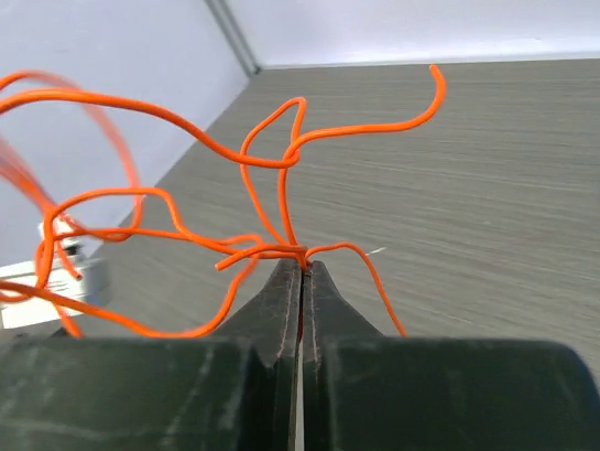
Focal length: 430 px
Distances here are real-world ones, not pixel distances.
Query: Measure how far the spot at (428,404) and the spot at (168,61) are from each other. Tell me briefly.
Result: My estimate is 0.819 m.
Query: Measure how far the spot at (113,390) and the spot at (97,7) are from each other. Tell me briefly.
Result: My estimate is 0.767 m.
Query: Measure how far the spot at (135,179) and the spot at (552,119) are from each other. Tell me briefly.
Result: My estimate is 0.632 m.
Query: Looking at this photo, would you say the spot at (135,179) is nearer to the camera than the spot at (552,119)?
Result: no
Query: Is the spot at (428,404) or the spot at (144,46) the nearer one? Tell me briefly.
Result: Looks like the spot at (428,404).
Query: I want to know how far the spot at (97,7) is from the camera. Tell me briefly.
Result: Close to 0.652 m.
